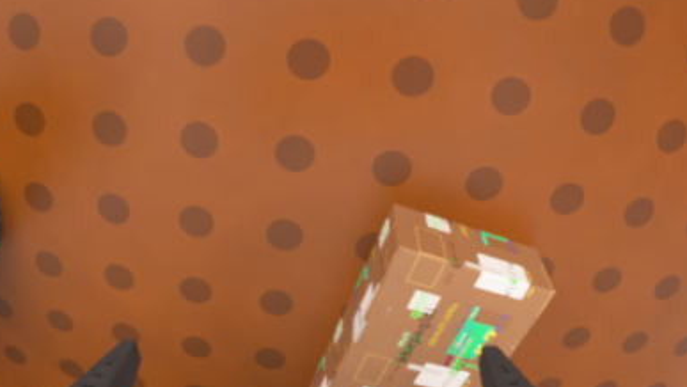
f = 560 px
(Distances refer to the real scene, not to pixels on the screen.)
**Question:** How far would I have to move to get from the point at (107, 110) to the point at (668, 187) in a straight line?
**Answer:** About 20.5 cm

**Question:** Based on this photo, what's the distance between the point at (55, 73) and the box at (410, 354)?
**Answer:** About 15.8 cm

**Question:** Of the box at (410, 354) and the point at (277, 323), which sits deeper in the scene?
**Answer:** The point at (277, 323)

**Question:** What's the range from the camera to the point at (563, 102)?
**Answer:** About 17.2 cm

**Question:** Distance of the point at (595, 126) from camera < 10 cm? (yes/no)
**Answer:** No

**Question:** How far off is the point at (508, 210) from the point at (277, 323)?
**Answer:** About 10.2 cm

**Question:** How much distance separates the camera from the point at (107, 110)?
**Answer:** About 17.7 cm

